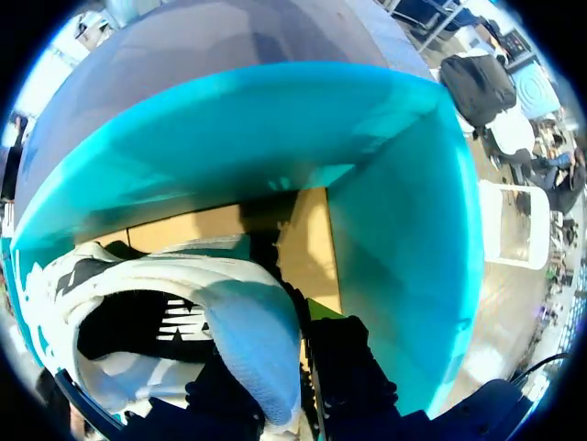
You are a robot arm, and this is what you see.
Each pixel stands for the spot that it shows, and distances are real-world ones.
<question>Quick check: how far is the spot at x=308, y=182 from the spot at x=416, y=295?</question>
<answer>104 mm</answer>
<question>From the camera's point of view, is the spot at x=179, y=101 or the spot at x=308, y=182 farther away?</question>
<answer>the spot at x=308, y=182</answer>
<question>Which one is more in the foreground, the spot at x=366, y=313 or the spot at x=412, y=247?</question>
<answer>the spot at x=412, y=247</answer>
